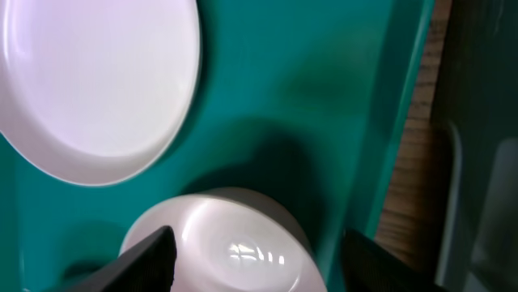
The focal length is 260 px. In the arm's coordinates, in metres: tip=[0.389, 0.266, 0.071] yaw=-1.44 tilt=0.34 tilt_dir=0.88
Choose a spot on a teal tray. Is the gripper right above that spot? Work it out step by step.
Teal tray: at (290, 135)
Where the gripper would land: (285, 179)
Offset right in the image: about 0.003 m
Offset up in the image: about 0.028 m
Image right, in the arm's axes = (cos(yaw), sin(yaw)) = (cos(-1.44), sin(-1.44)) = (0.130, -0.991)
Image up, in the arm's axes = (-sin(yaw), cos(yaw)) = (0.991, 0.130)
Move = offset right * image right + offset up * image up = 0.003 * (0.130, -0.991) + 0.028 * (0.991, 0.130) = (0.028, 0.001) m
New position = tip + move = (0.389, 0.266) + (0.028, 0.001) = (0.417, 0.267) m
Length of the move = sqrt(0.028^2 + 0.001^2) = 0.028 m
Lined up (within 0.02 m)? 0.028 >= 0.02, so no
